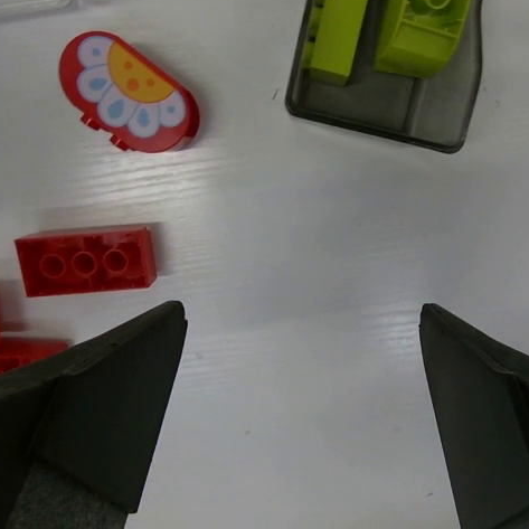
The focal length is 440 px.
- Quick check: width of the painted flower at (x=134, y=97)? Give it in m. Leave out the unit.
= 0.032
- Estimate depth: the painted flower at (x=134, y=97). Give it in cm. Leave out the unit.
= 20.3
